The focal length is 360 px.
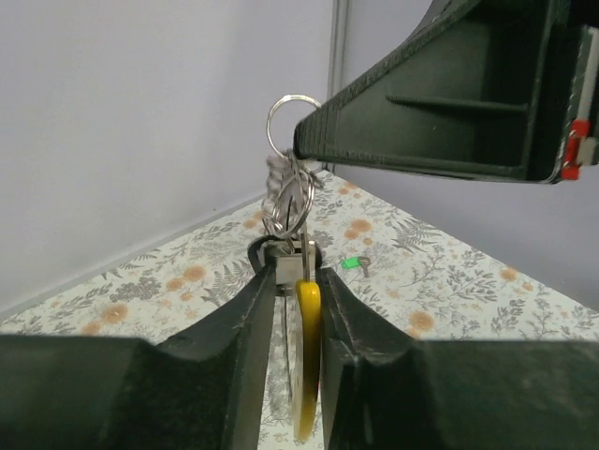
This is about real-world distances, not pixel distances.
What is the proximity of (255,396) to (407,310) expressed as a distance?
0.549 meters

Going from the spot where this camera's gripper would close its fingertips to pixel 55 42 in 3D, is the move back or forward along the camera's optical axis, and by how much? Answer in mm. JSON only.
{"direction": "forward", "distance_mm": 341}

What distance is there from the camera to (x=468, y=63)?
130mm

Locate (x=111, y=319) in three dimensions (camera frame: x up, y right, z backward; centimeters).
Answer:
(-14.5, -31.0, -59.0)

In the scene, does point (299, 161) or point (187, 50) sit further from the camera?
point (187, 50)

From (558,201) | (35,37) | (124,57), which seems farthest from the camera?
(558,201)

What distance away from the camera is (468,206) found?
78.2 cm

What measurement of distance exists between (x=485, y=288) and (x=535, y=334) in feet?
0.358

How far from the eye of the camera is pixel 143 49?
1.869ft

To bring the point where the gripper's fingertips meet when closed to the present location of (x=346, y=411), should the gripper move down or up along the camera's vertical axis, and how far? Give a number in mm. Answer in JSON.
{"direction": "down", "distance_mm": 18}

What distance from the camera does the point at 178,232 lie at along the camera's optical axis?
0.773 metres

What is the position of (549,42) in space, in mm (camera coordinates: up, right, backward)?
(63, 83, -121)

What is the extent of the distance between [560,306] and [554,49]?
2.168ft

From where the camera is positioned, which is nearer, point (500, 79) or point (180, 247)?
point (500, 79)

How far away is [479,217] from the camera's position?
0.773 metres

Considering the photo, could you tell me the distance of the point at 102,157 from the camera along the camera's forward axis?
1.981 ft

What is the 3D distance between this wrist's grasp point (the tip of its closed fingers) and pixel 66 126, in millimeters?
560

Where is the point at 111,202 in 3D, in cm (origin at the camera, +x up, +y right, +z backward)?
(4.9, -34.3, -65.4)

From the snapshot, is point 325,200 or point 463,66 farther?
point 325,200

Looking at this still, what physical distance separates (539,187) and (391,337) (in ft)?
2.384

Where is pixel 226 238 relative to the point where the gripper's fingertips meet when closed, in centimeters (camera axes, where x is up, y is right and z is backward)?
(0.1, -15.1, -60.7)

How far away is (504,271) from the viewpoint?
70.0 cm

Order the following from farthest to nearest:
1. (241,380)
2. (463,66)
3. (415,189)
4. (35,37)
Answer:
(415,189) > (35,37) > (463,66) > (241,380)

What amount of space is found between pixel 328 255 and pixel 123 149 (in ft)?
1.375

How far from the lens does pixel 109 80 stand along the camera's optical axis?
556 millimetres

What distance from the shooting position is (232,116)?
2.446 feet

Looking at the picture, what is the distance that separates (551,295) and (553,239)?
0.108 meters
